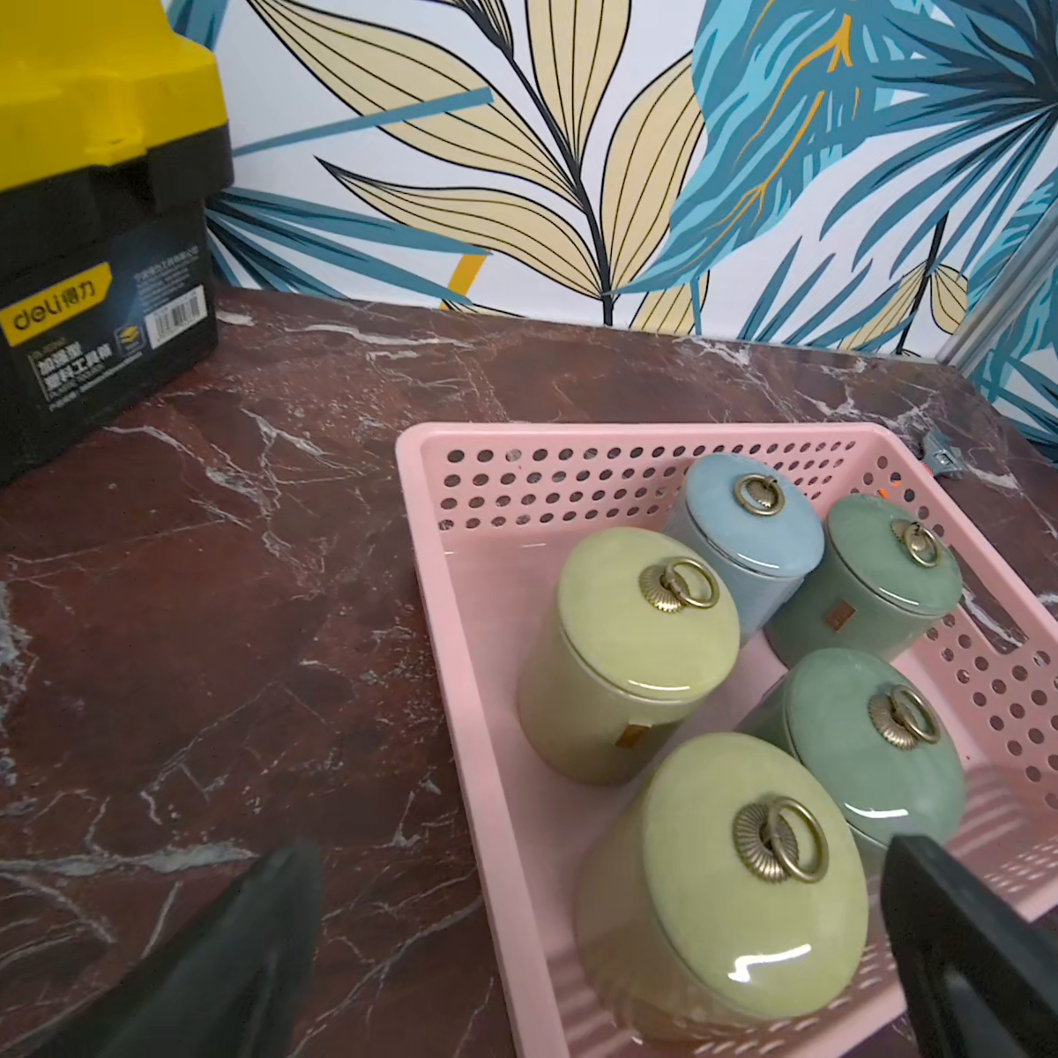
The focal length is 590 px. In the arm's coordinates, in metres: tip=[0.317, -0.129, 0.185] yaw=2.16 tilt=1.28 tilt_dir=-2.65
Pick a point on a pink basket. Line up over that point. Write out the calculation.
Pink basket: pixel (581, 477)
Going straight down, the gripper lands at: (440, 1030)
Error right in the picture ~ 0.027 m
Error up in the picture ~ 0.226 m
Picture right, in the arm's axes = (cos(yaw), sin(yaw)) = (cos(2.16), sin(2.16)) = (-0.556, 0.831)
Picture up, in the arm's axes = (-sin(yaw), cos(yaw)) = (-0.831, -0.556)
Move = error right * picture right + error up * picture up = 0.027 * (-0.556, 0.831) + 0.226 * (-0.831, -0.556) = (-0.203, -0.103) m
Goal = tip + move = (0.317, -0.129) + (-0.203, -0.103) = (0.114, -0.232) m
Distance to move = sqrt((-0.203)**2 + (-0.103)**2) = 0.228 m
Lined up to begin with (within 0.02 m)? 0.228 >= 0.02, so no
